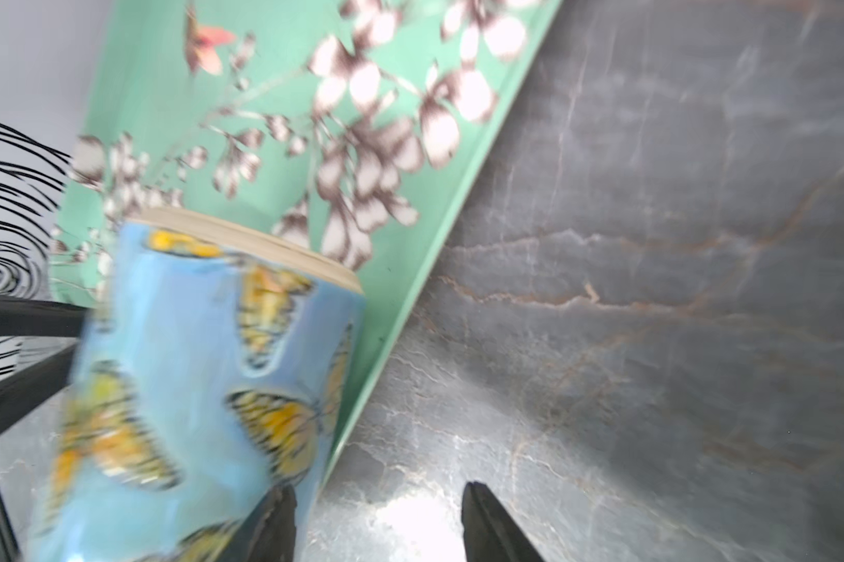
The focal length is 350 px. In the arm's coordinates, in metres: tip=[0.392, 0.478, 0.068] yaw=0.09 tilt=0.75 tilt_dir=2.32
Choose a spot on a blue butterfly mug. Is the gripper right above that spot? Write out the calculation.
Blue butterfly mug: at (167, 500)
Spot straight below the gripper: (439, 447)
Error right in the picture: about -0.052 m
Error up in the picture: about -0.001 m
Picture right, in the arm's axes = (cos(yaw), sin(yaw)) = (cos(0.09), sin(0.09)) = (0.996, 0.090)
Picture up, in the arm's axes = (-sin(yaw), cos(yaw)) = (-0.090, 0.996)
Move = error right * picture right + error up * picture up = -0.052 * (0.996, 0.090) + (-0.001) * (-0.090, 0.996) = (-0.052, -0.006) m
Target = tip + move = (0.392, 0.478) + (-0.052, -0.006) = (0.340, 0.472) m
Distance to move = sqrt((-0.052)^2 + (-0.006)^2) = 0.052 m
Lined up (within 0.02 m)? 0.052 >= 0.02, so no
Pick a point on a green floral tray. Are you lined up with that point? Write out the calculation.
Green floral tray: at (308, 119)
Spot straight below the gripper: (439, 447)
Error right in the picture: about -0.062 m
Error up in the picture: about 0.145 m
Picture right, in the arm's axes = (cos(yaw), sin(yaw)) = (cos(0.09), sin(0.09)) = (0.996, 0.090)
Picture up, in the arm's axes = (-sin(yaw), cos(yaw)) = (-0.090, 0.996)
Move = error right * picture right + error up * picture up = -0.062 * (0.996, 0.090) + 0.145 * (-0.090, 0.996) = (-0.075, 0.139) m
Target = tip + move = (0.392, 0.478) + (-0.075, 0.139) = (0.317, 0.617) m
Distance to move = sqrt((-0.075)^2 + 0.139^2) = 0.158 m
Lined up (within 0.02 m)? 0.158 >= 0.02, so no
